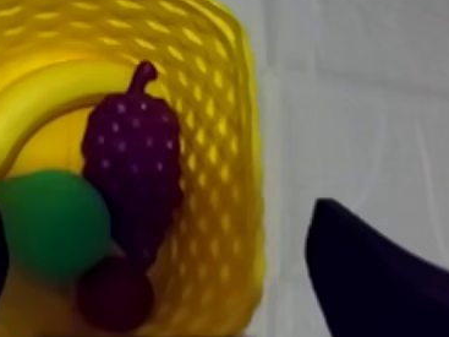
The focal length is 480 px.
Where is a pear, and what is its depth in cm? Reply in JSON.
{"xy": [53, 223], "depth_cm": 23.7}
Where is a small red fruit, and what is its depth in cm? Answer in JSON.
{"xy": [116, 293], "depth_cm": 25.5}
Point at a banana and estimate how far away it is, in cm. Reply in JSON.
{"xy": [27, 110], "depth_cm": 27.9}
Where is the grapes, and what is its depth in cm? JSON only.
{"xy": [135, 159], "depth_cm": 27.6}
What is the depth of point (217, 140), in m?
0.28
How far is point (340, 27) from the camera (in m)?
0.41
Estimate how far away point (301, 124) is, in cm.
36.9
